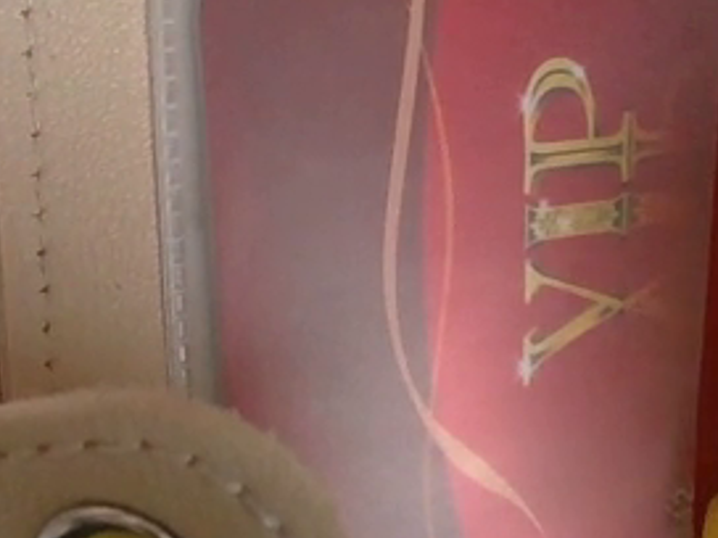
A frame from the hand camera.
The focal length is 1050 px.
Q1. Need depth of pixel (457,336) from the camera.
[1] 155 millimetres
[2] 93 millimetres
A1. [2] 93 millimetres

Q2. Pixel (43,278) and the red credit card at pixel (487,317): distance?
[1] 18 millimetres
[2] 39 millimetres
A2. [2] 39 millimetres

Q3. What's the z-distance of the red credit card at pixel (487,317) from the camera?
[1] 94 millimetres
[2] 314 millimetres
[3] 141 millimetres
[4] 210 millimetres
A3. [1] 94 millimetres

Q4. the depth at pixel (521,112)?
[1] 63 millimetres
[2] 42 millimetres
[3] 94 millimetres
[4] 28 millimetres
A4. [3] 94 millimetres

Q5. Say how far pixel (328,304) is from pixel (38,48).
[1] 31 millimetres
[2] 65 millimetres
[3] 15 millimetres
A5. [1] 31 millimetres

